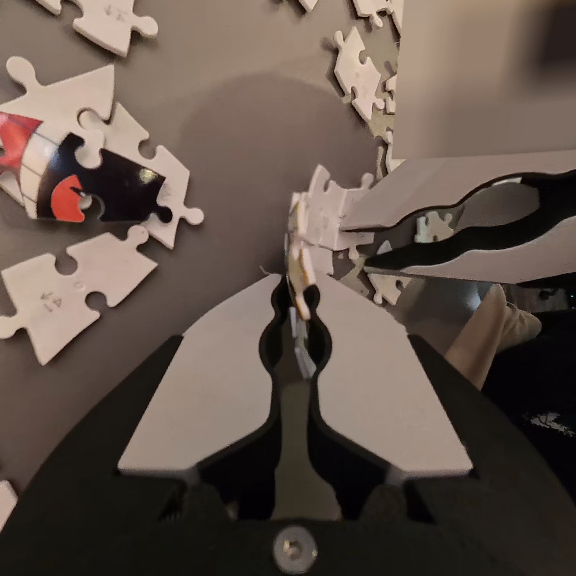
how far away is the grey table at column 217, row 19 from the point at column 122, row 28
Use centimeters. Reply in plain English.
Straight-line distance, the point at column 122, row 28 to the grey table at column 217, row 19: 3.7 centimeters.
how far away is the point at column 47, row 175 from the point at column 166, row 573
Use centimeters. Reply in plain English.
Straight-line distance, the point at column 166, row 573 to the point at column 47, row 175: 9.2 centimeters.
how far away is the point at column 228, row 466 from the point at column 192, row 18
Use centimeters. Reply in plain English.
Straight-line distance, the point at column 192, row 18 to the point at column 228, row 466: 13.9 centimeters.
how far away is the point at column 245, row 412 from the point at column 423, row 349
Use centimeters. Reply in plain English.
Straight-line distance, the point at column 423, row 349 to the point at column 245, row 412: 4.7 centimeters.
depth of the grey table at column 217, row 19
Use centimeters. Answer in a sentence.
The depth of the grey table at column 217, row 19 is 13.0 centimeters.
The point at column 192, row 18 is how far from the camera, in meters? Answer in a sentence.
From where the picture was taken, the point at column 192, row 18 is about 0.124 meters away.
